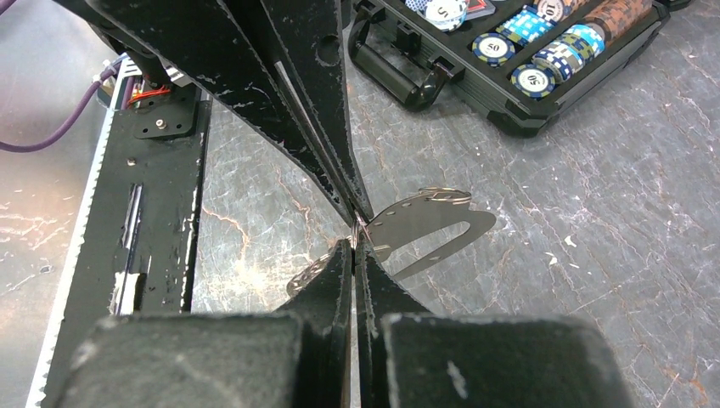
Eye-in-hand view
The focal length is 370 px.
- Point [197, 95]: less than 700 mm from camera?
- yes
- nearer the camera? point [250, 260] or point [61, 132]
- point [250, 260]
- Check which of point [194, 342] and point [555, 297] is farther from the camera.
- point [555, 297]
- Is the gap between the camera and point [520, 179] smaller than 700 mm?
- yes
